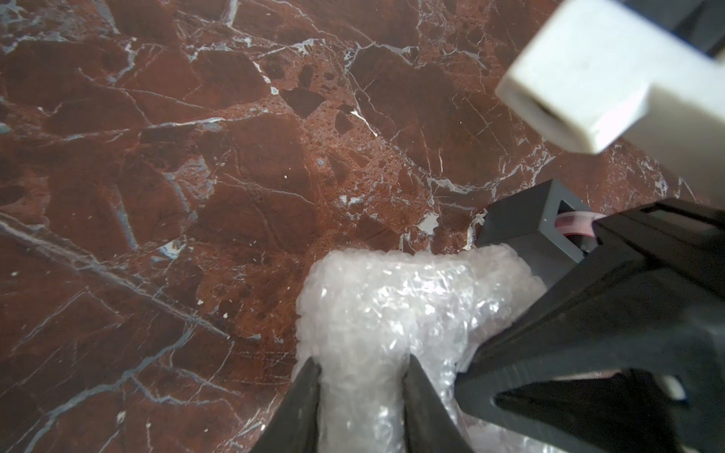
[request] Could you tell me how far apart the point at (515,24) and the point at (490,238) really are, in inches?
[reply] It comes to 10.0 inches.
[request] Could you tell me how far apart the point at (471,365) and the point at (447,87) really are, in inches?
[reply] It comes to 8.8 inches.
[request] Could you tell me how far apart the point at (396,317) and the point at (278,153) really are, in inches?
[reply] It comes to 5.3 inches.
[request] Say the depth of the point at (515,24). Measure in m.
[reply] I'd estimate 0.290 metres.
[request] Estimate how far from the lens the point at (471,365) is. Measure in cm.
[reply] 10.2 centimetres or so.
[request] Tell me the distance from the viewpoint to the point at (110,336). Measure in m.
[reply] Somewhere near 0.130 metres.
